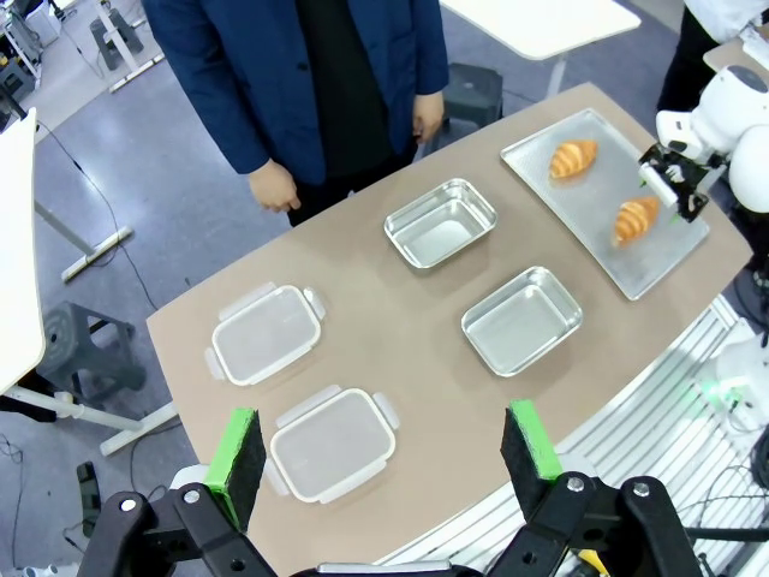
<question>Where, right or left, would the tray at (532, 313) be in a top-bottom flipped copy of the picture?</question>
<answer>Right.</answer>
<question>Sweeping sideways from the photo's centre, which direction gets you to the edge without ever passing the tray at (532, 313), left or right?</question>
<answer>Left.</answer>
